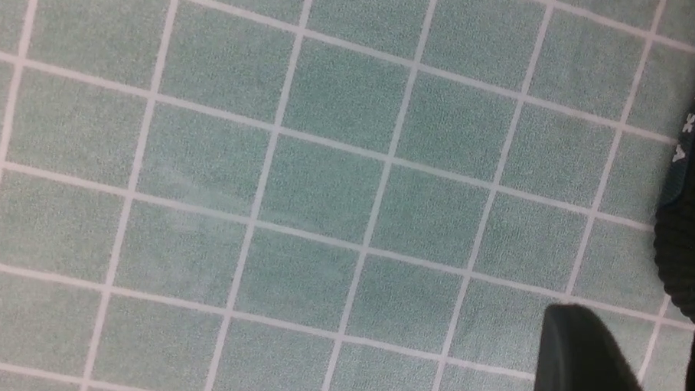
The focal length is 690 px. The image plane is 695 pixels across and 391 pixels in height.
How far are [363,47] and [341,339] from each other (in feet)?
0.411

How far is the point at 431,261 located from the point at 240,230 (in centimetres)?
8.3

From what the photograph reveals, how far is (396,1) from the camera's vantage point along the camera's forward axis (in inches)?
10.98

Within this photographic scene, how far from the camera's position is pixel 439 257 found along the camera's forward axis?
299mm

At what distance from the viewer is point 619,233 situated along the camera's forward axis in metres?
0.305

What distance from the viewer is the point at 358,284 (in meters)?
0.298

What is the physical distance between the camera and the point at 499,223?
299mm

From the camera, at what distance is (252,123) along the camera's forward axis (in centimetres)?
28.2

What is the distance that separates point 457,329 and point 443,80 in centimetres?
11.0

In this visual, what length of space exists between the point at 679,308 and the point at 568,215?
66 mm

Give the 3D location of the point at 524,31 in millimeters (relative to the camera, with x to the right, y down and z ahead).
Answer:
(74, -68, 285)

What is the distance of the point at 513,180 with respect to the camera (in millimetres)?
296

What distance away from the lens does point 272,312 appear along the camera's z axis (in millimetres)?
297

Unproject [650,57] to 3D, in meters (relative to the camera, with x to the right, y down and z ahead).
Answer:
(0.130, -0.060, 0.292)

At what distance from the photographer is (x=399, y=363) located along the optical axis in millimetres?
306

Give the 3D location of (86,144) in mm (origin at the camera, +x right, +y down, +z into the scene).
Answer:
(-103, -20, 278)

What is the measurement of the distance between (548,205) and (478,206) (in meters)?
0.032

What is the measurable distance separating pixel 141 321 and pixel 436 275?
0.125m
